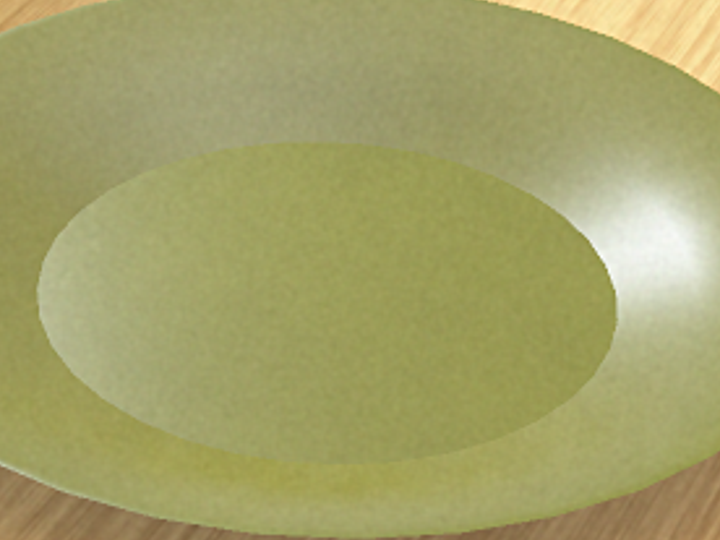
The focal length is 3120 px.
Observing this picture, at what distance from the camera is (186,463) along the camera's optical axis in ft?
2.213

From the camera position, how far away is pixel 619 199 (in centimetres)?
77.2

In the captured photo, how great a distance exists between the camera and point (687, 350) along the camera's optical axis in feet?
2.343

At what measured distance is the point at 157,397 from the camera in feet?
2.302

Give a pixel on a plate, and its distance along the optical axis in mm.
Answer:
[324, 259], 752 mm

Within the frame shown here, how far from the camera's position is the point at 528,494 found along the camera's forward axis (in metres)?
0.654

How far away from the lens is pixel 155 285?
0.739 metres

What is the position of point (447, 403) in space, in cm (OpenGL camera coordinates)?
(2.0, -3.0, -70.4)

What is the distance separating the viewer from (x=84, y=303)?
0.732 metres

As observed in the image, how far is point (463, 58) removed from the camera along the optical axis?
813 millimetres
